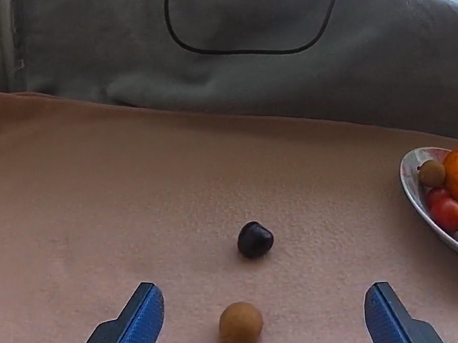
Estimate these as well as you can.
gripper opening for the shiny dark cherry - 2 centimetres
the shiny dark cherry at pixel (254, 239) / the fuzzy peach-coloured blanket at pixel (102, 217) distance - 12 centimetres
